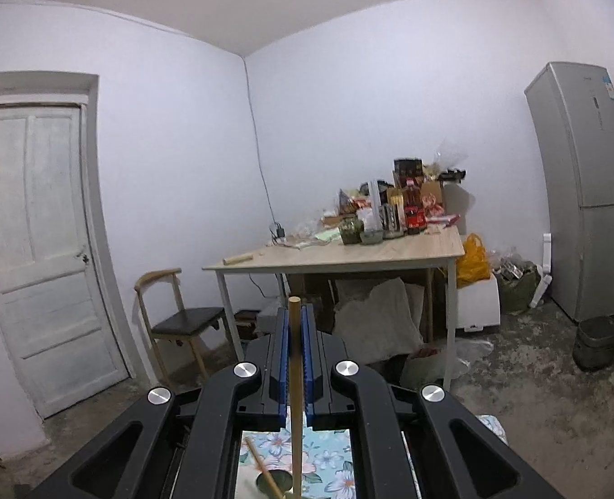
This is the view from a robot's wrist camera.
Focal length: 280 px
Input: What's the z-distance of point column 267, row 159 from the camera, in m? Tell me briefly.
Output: Somewhere near 2.6 m.
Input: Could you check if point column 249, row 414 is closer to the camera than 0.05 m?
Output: no
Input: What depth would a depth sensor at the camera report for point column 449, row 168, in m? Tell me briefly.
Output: It's 1.7 m away.
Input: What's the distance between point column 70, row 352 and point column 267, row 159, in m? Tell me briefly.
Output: approx 2.4 m
